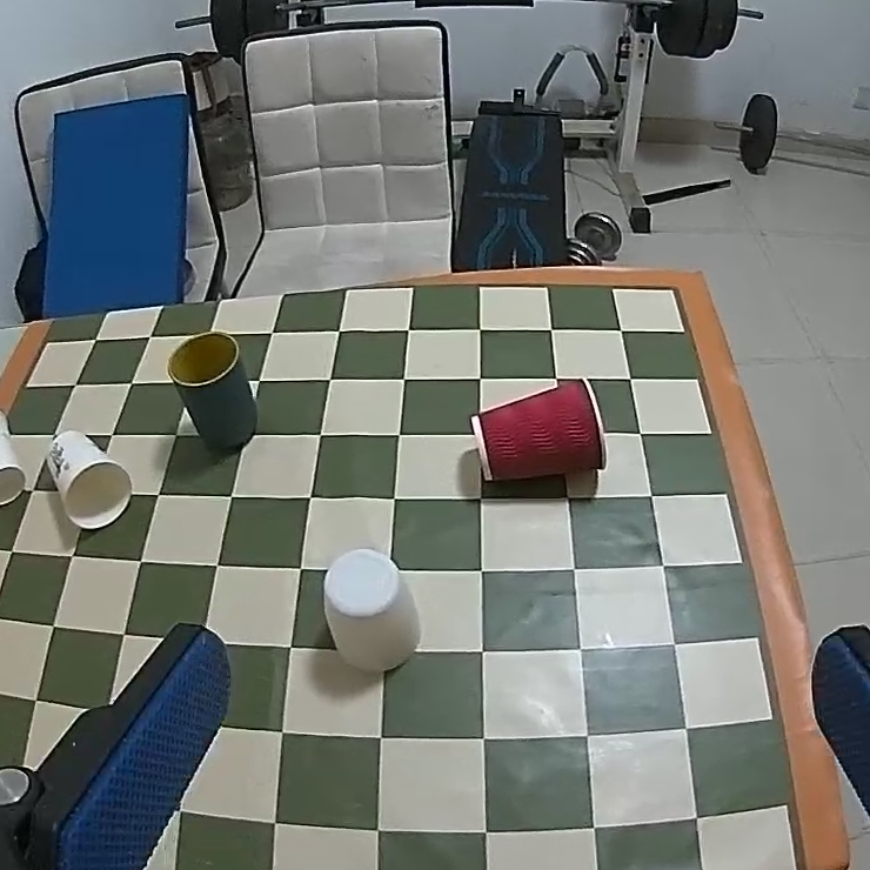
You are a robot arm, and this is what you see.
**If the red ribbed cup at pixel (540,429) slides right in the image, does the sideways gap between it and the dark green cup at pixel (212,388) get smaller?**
no

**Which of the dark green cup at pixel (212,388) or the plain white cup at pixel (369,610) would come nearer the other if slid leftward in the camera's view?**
the plain white cup

